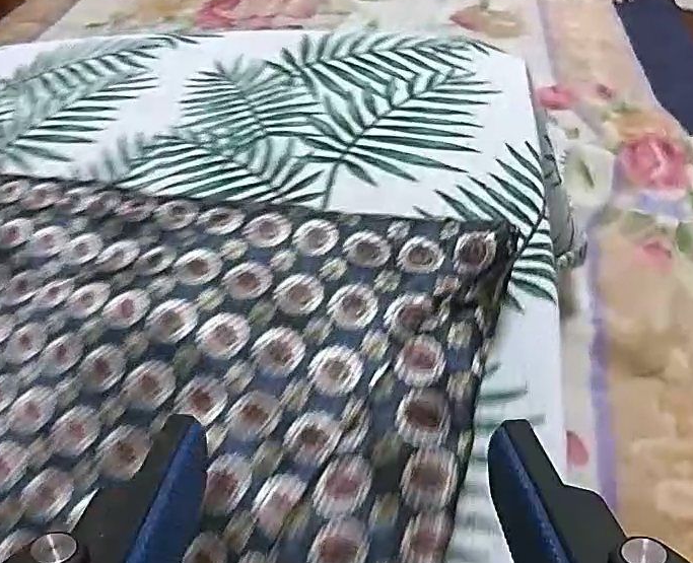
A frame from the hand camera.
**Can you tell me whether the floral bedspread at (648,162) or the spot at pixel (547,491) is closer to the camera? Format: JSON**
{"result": "spot at pixel (547,491)"}

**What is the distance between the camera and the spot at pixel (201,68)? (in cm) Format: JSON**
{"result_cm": 36.3}

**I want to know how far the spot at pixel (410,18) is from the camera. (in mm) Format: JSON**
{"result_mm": 1071}

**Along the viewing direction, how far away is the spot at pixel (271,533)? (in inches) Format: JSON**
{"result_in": 6.4}

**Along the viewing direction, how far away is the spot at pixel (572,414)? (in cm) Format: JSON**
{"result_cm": 48.5}

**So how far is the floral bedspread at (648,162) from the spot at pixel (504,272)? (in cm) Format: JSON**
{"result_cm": 61.6}

